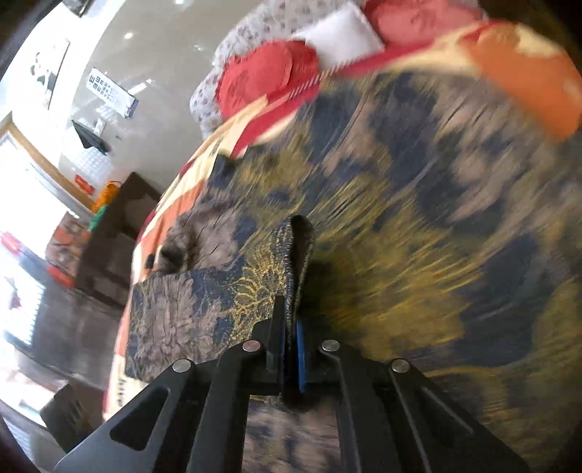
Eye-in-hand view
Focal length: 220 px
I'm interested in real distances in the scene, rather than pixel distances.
spatial distance the spot at pixel (287, 185) to the spot at pixel (315, 273): 7.6 cm
depth of the spot at pixel (438, 377): 7.2 cm
nearest to cam (the spot at pixel (287, 185)|the spot at pixel (332, 434)): The spot at pixel (332, 434)
viewer distance to the spot at pixel (315, 273): 14.0 cm
Euclidean distance the spot at pixel (249, 178) to the spot at pixel (438, 377): 20.4 cm
the spot at pixel (189, 198) → the spot at pixel (332, 434) length: 32.6 cm
